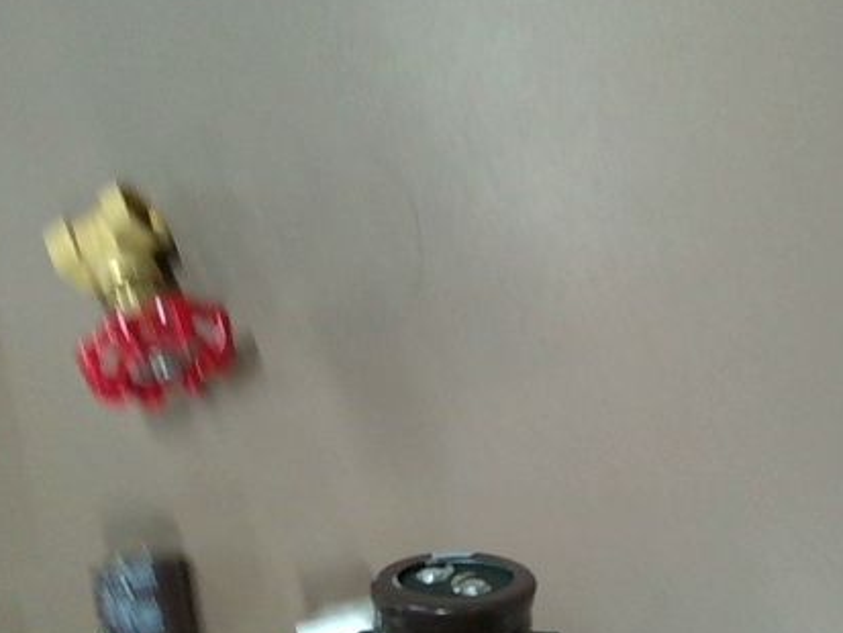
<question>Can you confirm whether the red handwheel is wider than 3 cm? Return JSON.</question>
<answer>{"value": true}</answer>
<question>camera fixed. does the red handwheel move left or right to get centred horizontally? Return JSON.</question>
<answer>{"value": "right"}</answer>
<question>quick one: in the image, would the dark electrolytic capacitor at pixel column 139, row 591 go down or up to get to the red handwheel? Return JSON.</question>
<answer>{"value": "up"}</answer>
